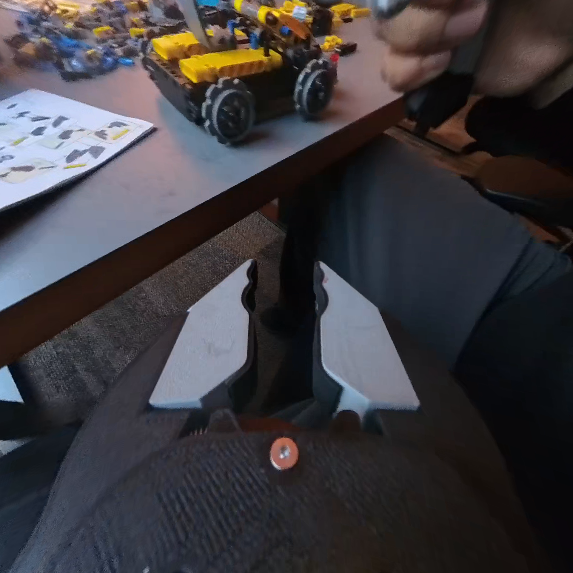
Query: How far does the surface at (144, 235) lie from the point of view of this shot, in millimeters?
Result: 137 mm
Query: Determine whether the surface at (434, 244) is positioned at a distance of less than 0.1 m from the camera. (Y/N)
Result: N
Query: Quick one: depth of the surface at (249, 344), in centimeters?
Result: 7.9 cm
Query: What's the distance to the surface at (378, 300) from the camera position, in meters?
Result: 0.234 m
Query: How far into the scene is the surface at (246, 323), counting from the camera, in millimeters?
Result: 88 mm
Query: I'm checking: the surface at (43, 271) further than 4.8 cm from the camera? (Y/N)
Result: Y
